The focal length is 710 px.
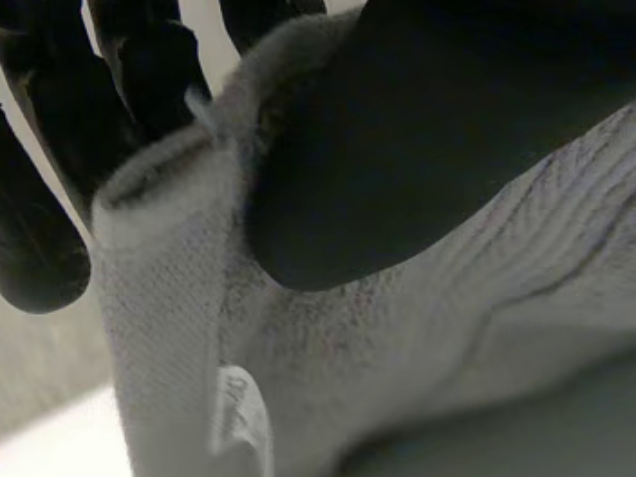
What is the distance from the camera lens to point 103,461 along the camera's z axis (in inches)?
18.89

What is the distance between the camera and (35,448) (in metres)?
0.55

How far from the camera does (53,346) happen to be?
614 millimetres

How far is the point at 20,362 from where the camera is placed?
0.60 meters
